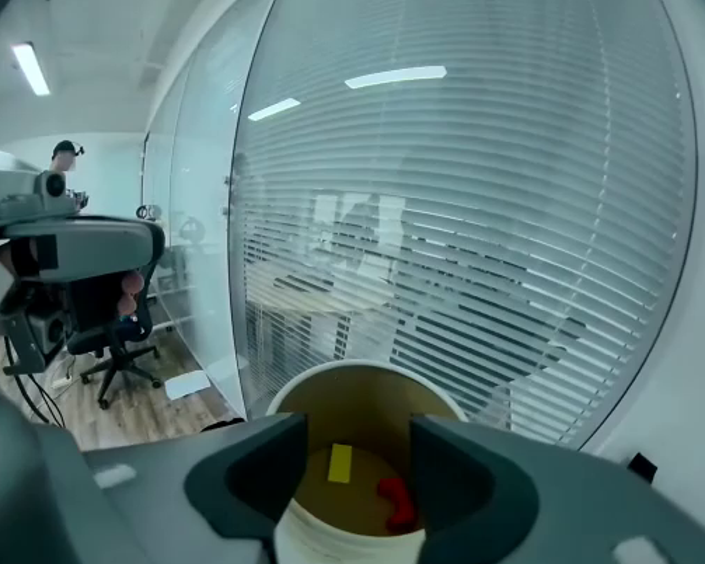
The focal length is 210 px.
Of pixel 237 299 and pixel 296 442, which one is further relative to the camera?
pixel 237 299

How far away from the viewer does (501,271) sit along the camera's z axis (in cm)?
28.8

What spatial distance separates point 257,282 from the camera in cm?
63.3

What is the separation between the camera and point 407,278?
378 millimetres

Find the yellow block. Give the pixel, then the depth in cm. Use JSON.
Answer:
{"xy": [339, 463], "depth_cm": 21.6}

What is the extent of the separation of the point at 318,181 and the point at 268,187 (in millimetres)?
185

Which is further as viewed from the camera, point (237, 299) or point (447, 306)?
point (237, 299)

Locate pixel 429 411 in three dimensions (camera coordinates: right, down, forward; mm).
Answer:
(81, 135, 189)

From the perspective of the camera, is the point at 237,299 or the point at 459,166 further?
the point at 237,299

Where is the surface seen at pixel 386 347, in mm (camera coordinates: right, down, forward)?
(68, 132, 412)

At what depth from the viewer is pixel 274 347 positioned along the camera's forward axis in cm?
63.3

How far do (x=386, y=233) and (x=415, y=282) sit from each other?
0.10m

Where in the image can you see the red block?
[404,508]

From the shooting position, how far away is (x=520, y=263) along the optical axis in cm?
27.0

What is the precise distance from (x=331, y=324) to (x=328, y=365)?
0.28 meters

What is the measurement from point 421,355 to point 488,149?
1.224 feet

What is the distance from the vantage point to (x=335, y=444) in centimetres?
23.9

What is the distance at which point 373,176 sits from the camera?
383mm

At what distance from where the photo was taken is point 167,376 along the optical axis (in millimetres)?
1078
